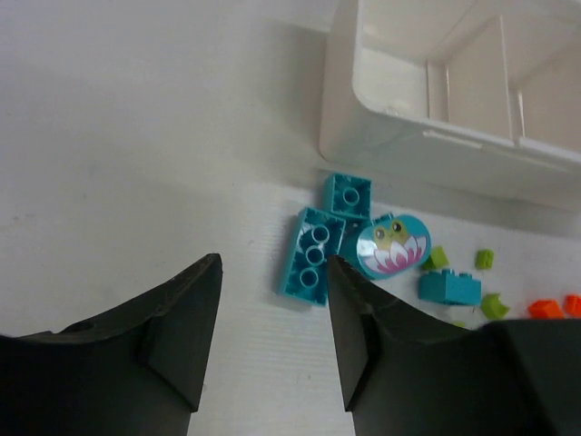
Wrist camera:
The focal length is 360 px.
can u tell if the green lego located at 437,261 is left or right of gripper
Right.

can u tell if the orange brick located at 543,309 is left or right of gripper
Right.

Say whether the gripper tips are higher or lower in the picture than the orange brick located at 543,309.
Higher.

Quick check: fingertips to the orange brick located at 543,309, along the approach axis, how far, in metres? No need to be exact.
0.05 metres.

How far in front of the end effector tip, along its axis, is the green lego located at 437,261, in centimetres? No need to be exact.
7 centimetres.

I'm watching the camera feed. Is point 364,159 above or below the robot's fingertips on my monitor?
Above.

